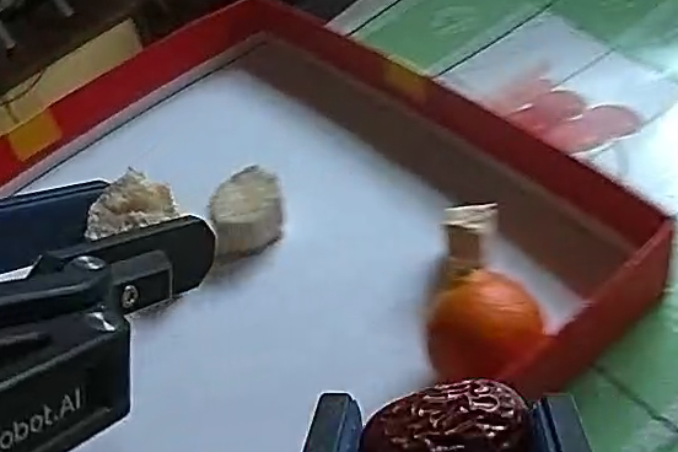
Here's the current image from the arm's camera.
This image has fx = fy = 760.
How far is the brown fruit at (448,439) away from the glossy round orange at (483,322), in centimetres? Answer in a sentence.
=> Measured point to point, the brown fruit at (448,439) and the glossy round orange at (483,322) are 8.7 centimetres apart.
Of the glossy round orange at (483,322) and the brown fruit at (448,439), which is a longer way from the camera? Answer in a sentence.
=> Depth comparison of the glossy round orange at (483,322) and the brown fruit at (448,439): the farther is the glossy round orange.
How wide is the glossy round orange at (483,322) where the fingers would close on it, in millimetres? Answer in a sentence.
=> Edge to edge, the glossy round orange at (483,322) spans 33 millimetres.
